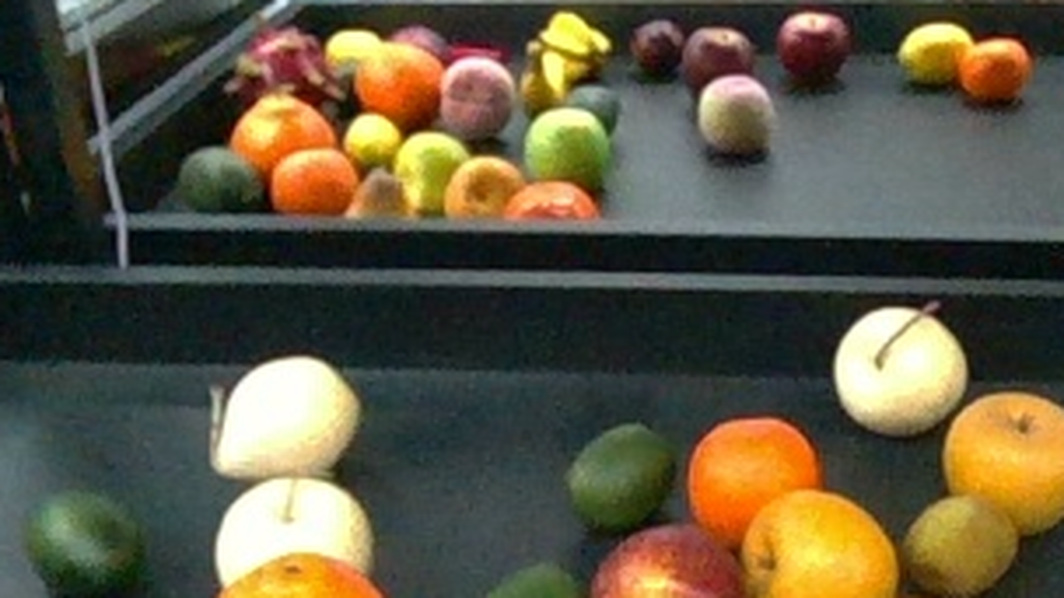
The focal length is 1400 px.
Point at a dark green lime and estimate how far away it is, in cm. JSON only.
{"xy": [89, 547], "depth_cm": 76.8}
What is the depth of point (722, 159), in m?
1.41
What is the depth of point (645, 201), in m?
1.31
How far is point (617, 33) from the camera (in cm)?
172.9
